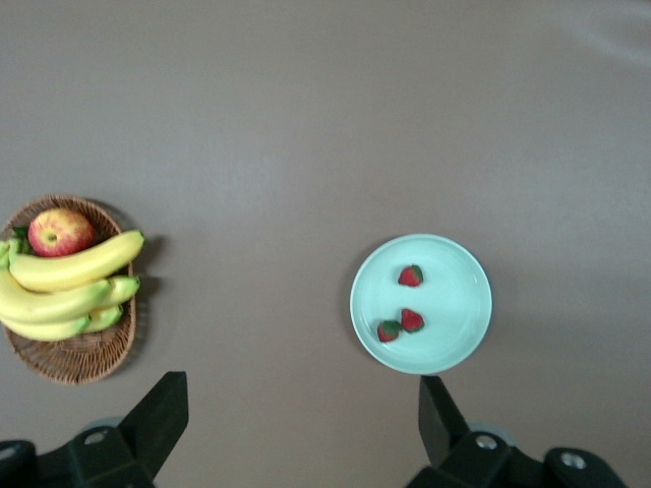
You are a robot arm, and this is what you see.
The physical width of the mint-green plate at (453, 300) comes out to 195 mm.
